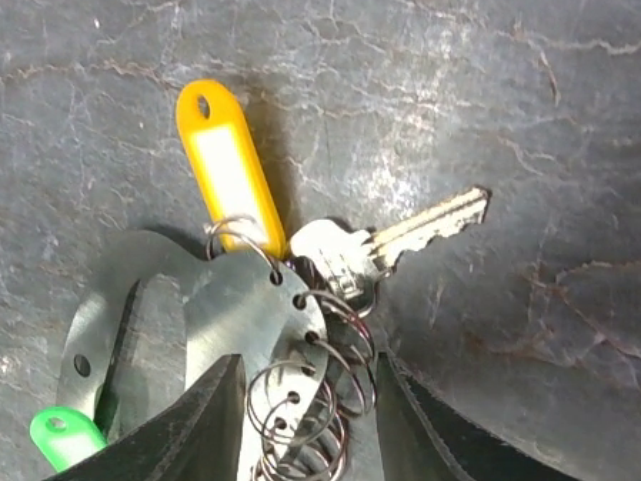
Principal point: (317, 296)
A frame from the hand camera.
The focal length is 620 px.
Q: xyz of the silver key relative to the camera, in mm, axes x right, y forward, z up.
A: (9, 145, 10)
